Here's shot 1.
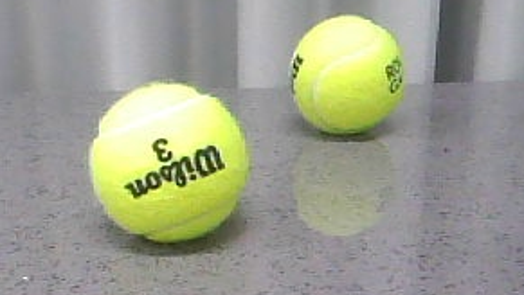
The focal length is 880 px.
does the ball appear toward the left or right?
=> left
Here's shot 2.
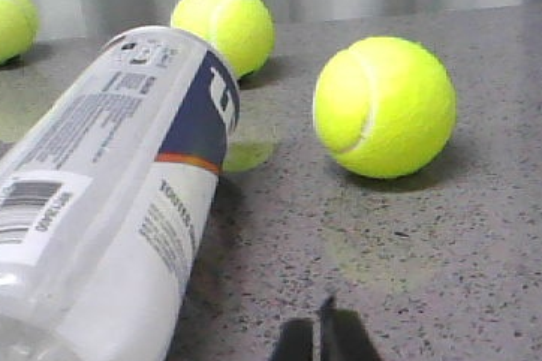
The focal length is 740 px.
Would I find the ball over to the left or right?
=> right
